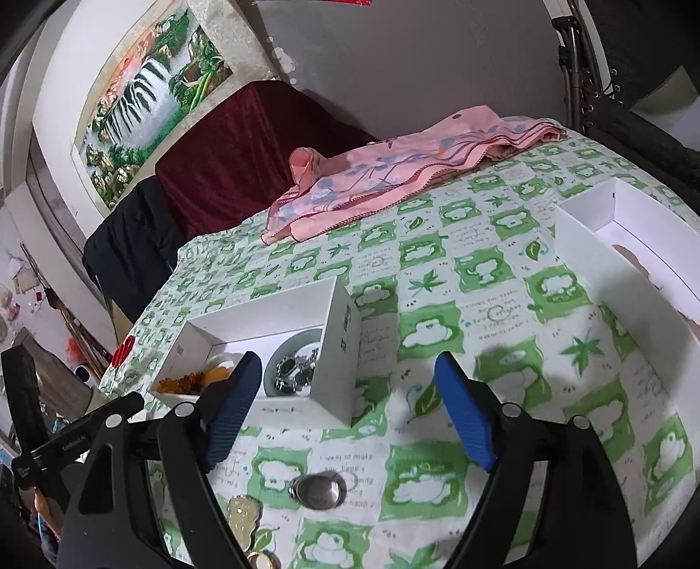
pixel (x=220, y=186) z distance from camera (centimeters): 57.3
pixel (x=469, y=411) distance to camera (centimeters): 7.6
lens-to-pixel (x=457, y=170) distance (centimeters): 31.0
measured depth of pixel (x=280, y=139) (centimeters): 47.5
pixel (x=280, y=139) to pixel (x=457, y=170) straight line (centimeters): 35.7
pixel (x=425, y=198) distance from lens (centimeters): 31.1
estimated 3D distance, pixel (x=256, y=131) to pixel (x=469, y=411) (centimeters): 58.6
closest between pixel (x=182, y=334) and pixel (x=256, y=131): pixel (x=182, y=334)
